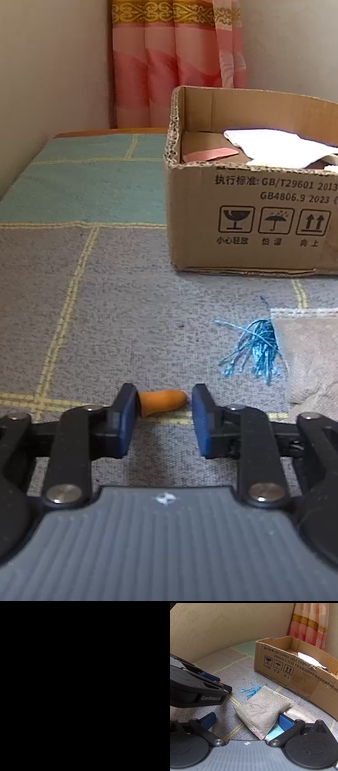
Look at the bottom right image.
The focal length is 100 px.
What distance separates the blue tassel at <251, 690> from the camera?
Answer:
Around 194 millimetres
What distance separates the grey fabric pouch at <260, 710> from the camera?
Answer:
Around 140 millimetres
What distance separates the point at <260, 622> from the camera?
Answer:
Around 419 millimetres
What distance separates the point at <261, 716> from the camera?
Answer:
Around 132 millimetres
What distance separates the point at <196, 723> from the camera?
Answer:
Around 73 millimetres
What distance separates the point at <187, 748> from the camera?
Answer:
Around 39 millimetres
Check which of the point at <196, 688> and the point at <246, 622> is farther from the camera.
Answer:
The point at <246, 622>
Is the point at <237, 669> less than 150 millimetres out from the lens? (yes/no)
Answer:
No
